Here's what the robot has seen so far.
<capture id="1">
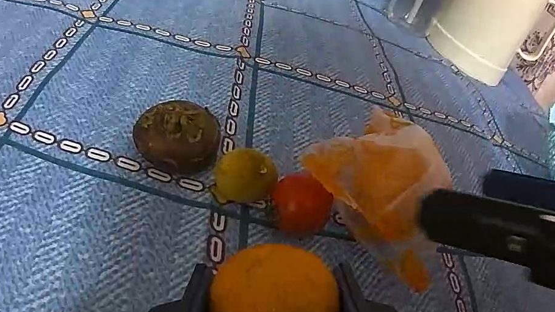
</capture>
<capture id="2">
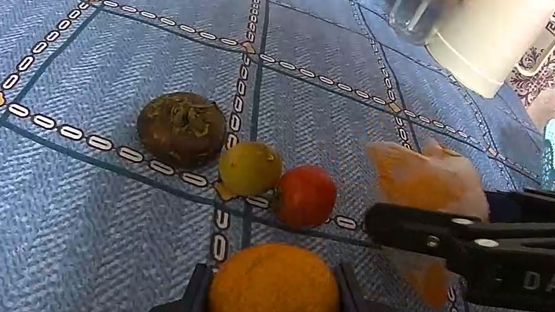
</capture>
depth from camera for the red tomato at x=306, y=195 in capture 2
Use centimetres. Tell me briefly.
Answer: The red tomato at x=306, y=195 in capture 2 lies at roughly 15.8 cm from the camera.
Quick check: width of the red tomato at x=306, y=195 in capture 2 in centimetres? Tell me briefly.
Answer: Width-wise, the red tomato at x=306, y=195 in capture 2 comes in at 2.6 cm.
